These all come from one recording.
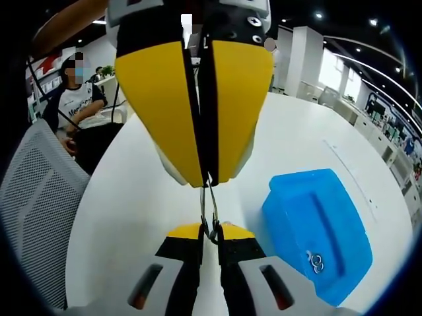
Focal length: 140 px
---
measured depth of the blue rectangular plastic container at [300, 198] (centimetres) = 17.2
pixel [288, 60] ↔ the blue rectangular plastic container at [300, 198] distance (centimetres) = 479.3
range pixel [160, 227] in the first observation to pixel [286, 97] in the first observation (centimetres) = 76.9
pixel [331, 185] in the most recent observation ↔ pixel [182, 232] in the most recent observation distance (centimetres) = 20.6
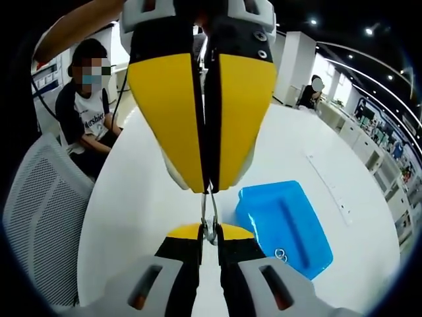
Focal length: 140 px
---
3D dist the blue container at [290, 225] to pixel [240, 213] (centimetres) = 10.8
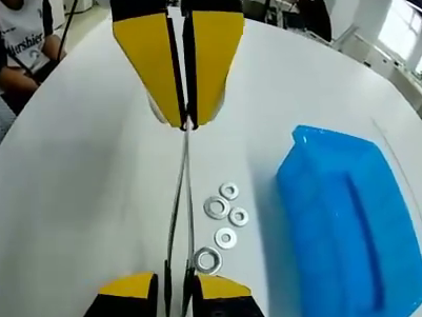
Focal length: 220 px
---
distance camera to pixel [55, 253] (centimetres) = 11.2
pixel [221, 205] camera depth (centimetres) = 16.8
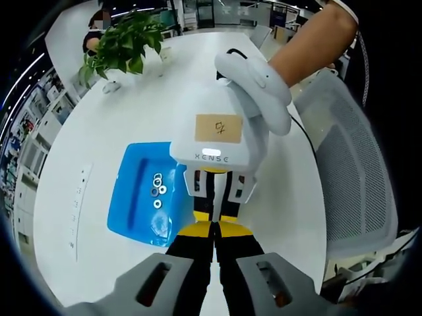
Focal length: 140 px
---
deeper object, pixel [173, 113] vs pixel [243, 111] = pixel [173, 113]
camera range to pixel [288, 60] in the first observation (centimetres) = 304.7
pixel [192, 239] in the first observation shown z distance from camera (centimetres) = 7.8
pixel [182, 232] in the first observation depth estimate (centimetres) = 8.7
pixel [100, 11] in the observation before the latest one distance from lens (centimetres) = 300.1
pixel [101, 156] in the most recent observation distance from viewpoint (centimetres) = 29.1
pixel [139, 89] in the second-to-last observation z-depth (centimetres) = 24.4
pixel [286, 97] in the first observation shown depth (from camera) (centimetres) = 61.4
